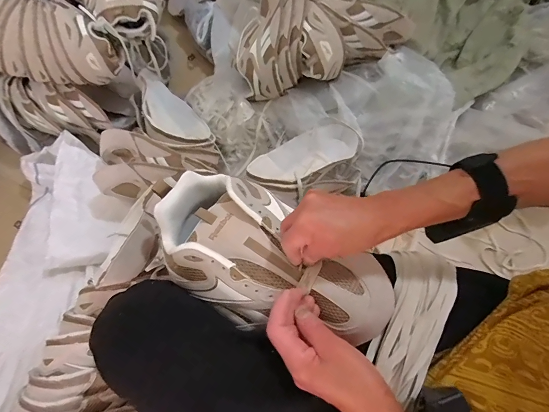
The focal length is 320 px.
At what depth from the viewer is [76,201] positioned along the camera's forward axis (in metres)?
0.68

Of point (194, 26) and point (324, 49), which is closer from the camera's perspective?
point (324, 49)

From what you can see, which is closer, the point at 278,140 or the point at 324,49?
the point at 324,49

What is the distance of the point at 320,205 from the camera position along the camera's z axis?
28.5 cm

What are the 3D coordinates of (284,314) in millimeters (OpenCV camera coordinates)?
(9, 99, 291)

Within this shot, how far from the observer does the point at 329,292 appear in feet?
1.03

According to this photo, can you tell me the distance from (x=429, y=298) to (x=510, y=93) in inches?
25.52

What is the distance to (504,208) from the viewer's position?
0.28m

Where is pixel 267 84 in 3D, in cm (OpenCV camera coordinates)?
(-1.8, -28.5, 74.4)

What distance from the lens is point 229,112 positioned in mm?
783

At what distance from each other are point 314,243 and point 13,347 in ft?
1.98

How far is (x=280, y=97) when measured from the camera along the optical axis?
78.1 centimetres

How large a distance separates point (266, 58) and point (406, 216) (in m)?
0.57

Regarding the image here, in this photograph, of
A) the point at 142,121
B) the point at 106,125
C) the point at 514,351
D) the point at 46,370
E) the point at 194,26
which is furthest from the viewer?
the point at 194,26

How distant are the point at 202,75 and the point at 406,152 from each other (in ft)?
2.01

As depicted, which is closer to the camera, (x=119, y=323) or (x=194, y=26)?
(x=119, y=323)

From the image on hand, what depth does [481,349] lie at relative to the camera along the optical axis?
0.908ft

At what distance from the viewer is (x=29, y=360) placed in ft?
1.85

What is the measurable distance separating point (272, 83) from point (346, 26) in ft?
0.66

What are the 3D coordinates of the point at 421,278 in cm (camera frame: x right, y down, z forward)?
(15.6, 7.7, 33.6)

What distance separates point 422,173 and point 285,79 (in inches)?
14.94

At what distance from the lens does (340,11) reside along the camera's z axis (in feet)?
2.27

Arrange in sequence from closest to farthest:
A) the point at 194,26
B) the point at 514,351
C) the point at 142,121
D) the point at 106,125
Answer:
1. the point at 514,351
2. the point at 142,121
3. the point at 106,125
4. the point at 194,26
